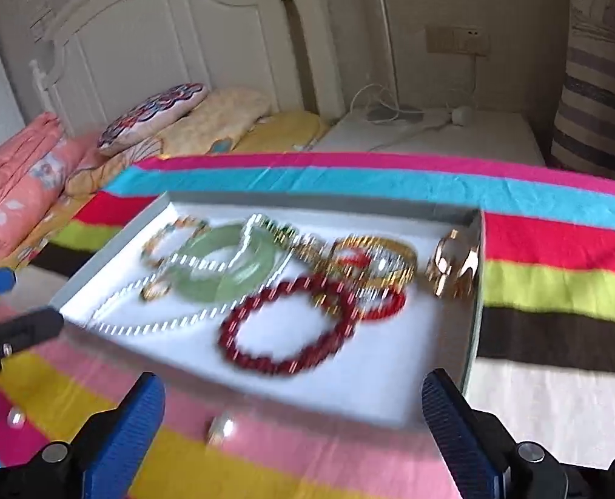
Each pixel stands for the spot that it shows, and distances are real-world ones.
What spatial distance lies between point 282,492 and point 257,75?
1.159 m

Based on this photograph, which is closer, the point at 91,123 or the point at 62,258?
the point at 62,258

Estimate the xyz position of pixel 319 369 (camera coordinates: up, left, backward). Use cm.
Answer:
(-6.5, -0.7, -19.6)

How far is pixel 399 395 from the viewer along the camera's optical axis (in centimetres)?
17.4

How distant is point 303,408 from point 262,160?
1.165 ft

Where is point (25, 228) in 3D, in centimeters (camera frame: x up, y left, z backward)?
(8.2, 83.5, -87.9)

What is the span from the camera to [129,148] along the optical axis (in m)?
0.935

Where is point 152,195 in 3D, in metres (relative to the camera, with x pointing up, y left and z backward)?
(0.070, 0.194, -0.440)

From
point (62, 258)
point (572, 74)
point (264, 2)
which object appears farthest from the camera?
point (264, 2)

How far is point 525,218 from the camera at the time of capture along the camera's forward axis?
10.83 inches

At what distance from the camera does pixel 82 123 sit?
150.2 centimetres

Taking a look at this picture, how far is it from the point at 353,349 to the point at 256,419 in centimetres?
6.6

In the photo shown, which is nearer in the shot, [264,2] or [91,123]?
[264,2]

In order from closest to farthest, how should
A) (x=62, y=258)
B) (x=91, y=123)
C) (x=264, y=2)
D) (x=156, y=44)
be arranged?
1. (x=62, y=258)
2. (x=264, y=2)
3. (x=156, y=44)
4. (x=91, y=123)

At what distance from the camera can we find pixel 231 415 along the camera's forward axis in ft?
0.595

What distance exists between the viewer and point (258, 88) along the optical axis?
3.646 feet

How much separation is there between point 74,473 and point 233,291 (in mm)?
188

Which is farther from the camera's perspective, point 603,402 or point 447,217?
point 447,217

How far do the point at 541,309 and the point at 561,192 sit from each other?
16.7 centimetres

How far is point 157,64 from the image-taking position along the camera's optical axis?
1.168m

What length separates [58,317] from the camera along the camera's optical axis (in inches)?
6.29

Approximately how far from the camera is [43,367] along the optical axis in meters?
0.231

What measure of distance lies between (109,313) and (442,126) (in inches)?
32.39
